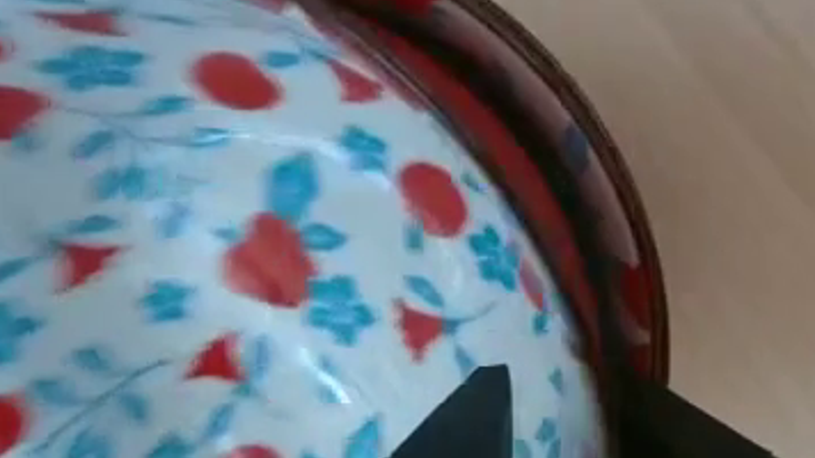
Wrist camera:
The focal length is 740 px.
Operator: Shift the hand to face the top floral bowl at 216,264: how much over and up or down? Answer in cm.
Robot: left by 6.4 centimetres, up by 0.8 centimetres
Operator: From the tips of the fingers, how far forward along the approach axis is the top floral bowl at 216,264? Answer in cm.
Robot: 3.8 centimetres
